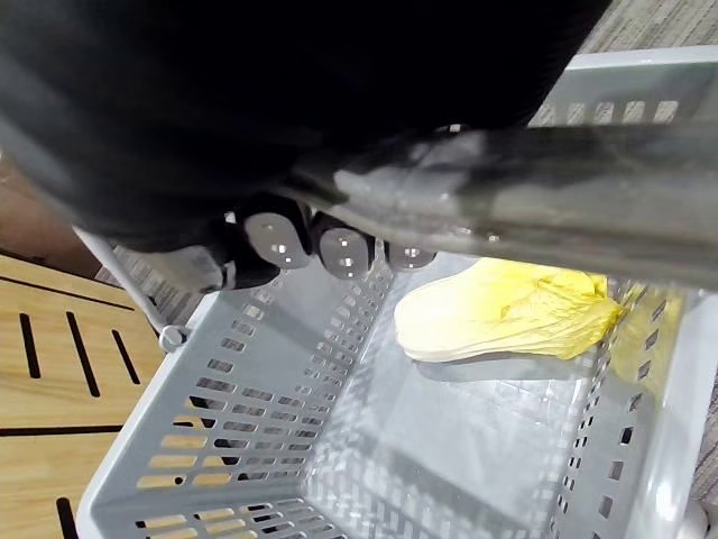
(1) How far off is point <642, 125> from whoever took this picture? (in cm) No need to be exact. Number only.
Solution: 4
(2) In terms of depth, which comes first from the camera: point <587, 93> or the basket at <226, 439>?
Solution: point <587, 93>
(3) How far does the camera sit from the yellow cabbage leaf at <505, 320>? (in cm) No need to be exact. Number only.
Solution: 28
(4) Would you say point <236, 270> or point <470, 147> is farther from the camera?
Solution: point <236, 270>
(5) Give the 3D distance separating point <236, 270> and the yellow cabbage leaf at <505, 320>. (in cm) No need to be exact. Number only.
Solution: 25
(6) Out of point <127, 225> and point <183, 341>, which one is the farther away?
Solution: point <183, 341>
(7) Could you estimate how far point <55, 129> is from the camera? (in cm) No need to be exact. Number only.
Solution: 5
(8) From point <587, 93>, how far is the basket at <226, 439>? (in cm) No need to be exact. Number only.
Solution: 31
